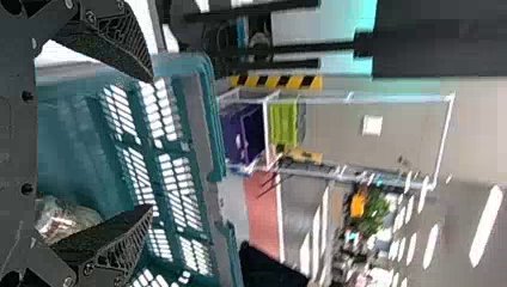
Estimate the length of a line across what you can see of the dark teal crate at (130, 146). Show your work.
True size ≈ 28.5 cm
Edges: (41, 190), (224, 166)
Size in the image = √((224 − 41)² + (190 − 166)²) = 185 px
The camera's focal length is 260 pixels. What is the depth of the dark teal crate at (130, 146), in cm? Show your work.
Depth = focal length × true size / size in the image = 260 × 28.5 / 185 = 40.1 cm
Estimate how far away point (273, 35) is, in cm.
203.5
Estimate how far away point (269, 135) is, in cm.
193.9
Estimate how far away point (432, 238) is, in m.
4.208
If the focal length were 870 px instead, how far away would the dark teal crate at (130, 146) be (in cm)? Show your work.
Depth = focal length × true size / size in the image = 870 × 28.5 / 185 = 134.0 cm
